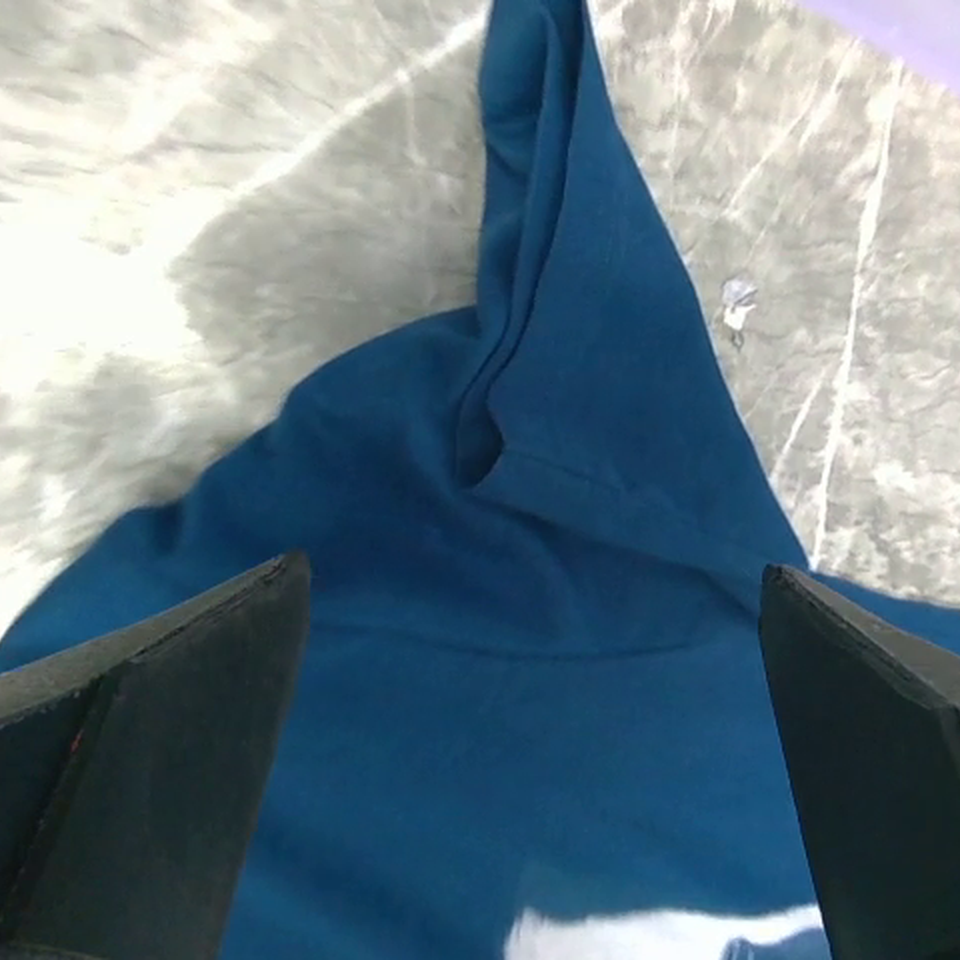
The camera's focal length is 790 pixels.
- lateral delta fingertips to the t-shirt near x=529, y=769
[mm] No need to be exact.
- Left: 5 millimetres.
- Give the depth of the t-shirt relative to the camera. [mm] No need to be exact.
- 248 millimetres.
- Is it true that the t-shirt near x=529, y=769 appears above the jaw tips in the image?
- No.
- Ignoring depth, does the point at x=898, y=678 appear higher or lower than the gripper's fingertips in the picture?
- Lower.
